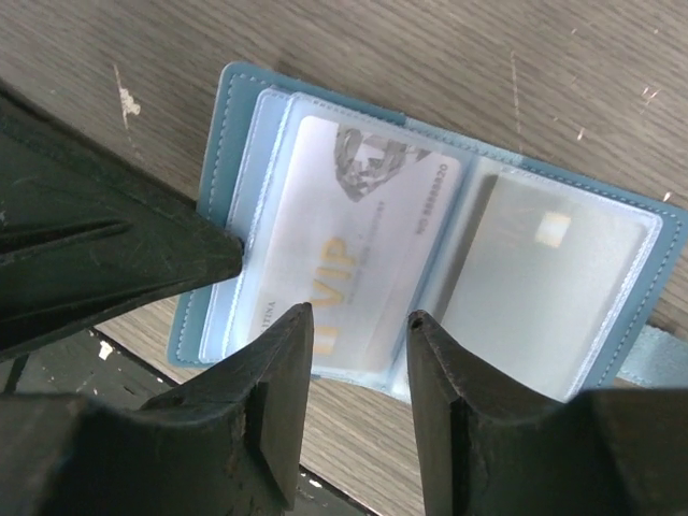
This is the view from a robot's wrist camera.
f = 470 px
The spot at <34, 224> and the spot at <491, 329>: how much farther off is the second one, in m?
about 0.053 metres
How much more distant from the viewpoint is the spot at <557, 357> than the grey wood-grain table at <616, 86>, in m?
about 0.024 metres
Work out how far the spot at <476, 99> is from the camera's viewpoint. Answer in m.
about 0.153 metres
